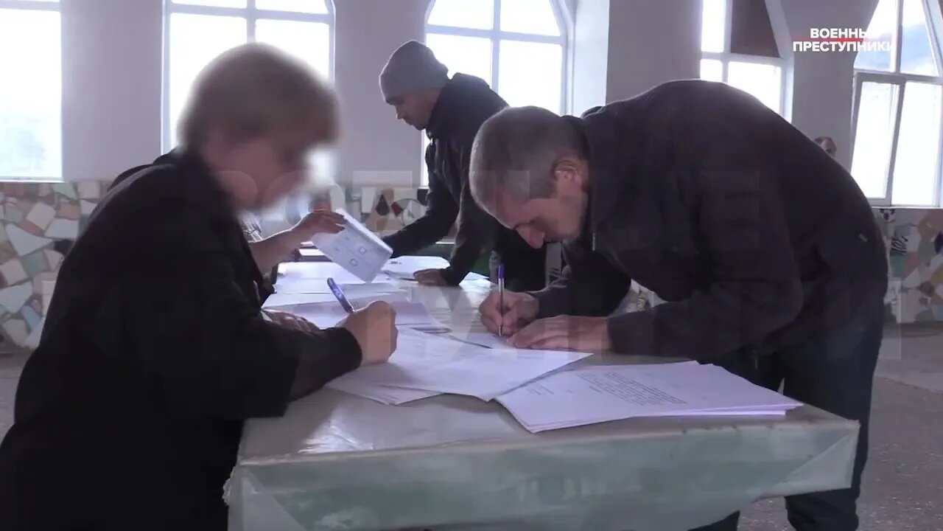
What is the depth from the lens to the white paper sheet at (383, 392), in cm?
84.7
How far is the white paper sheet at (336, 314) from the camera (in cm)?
143.3
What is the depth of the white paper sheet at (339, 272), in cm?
216.6
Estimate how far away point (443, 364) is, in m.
0.959
